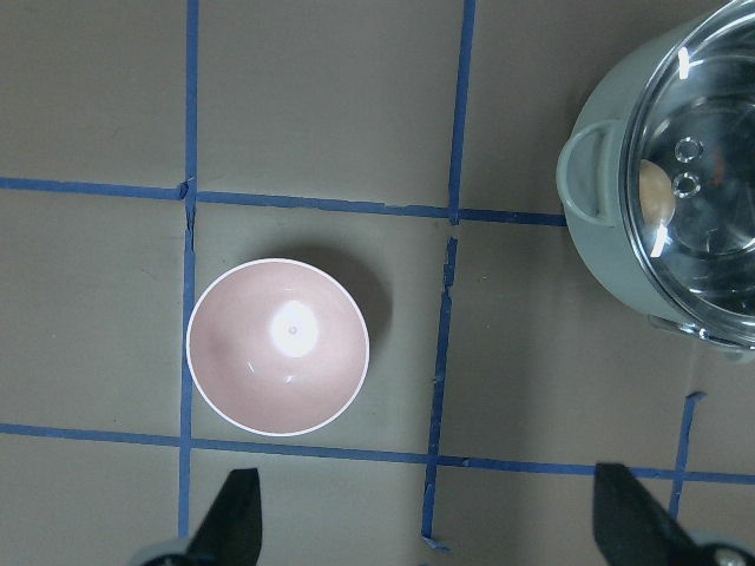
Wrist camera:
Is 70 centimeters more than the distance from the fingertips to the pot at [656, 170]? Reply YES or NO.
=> YES
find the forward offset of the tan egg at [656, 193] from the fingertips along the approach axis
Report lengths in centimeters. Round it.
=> Roughly 27 centimeters
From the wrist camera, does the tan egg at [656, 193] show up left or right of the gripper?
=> Right
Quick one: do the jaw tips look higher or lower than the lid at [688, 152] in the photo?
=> Lower
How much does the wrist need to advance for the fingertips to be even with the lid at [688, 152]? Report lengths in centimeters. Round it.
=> Roughly 30 centimeters
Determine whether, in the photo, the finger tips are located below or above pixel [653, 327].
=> Below
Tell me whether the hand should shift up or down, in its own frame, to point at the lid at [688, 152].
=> Up
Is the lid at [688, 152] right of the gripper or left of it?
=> Right
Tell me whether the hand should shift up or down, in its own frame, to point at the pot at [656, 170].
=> Up
